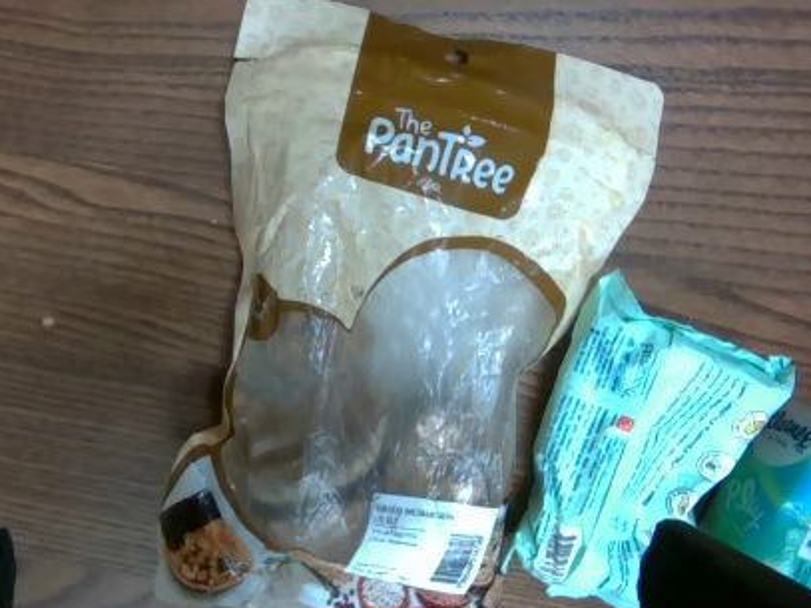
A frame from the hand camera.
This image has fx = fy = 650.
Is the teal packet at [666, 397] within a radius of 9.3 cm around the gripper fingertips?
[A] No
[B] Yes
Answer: [A]
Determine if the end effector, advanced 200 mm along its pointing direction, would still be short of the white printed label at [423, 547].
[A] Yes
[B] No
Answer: [B]
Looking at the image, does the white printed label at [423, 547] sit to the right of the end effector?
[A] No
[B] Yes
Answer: [B]
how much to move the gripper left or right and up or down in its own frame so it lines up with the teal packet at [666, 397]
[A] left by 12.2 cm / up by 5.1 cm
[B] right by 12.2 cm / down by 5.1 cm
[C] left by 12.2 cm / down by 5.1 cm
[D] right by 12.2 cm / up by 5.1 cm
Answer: [B]
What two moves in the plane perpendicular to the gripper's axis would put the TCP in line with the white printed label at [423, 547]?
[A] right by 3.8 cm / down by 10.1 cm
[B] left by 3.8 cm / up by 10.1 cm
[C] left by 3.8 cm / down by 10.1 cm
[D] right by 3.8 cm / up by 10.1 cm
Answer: [A]
